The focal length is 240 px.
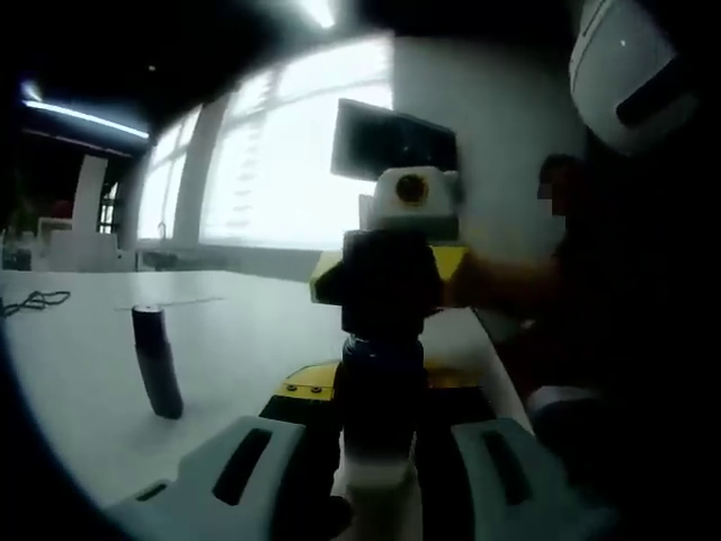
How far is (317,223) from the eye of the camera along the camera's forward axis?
1365 mm

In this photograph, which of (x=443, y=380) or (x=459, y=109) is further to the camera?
(x=459, y=109)

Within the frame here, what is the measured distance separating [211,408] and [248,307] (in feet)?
1.148

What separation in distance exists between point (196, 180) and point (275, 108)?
108.5 cm

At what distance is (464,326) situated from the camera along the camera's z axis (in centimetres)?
44.1

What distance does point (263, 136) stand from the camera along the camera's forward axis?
151.5 centimetres

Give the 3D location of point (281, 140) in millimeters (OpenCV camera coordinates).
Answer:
(-629, -887, 1458)

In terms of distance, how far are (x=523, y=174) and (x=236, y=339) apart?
1329 millimetres

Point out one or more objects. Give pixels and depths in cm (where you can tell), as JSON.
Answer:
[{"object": "dark cable", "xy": [34, 300]}, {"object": "dark monitor", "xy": [393, 142], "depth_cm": 95.9}, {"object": "white table", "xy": [89, 383]}]

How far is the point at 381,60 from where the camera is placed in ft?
4.034

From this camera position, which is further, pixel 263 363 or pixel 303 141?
pixel 303 141

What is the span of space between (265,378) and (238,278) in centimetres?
68.5

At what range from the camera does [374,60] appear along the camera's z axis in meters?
1.245

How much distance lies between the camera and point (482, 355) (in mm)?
295

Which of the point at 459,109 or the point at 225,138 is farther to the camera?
the point at 225,138

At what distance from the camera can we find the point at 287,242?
1.433m

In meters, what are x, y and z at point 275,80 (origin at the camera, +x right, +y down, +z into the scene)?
(-0.820, -1.607, 1.507)

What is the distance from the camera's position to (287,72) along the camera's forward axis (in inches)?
57.81
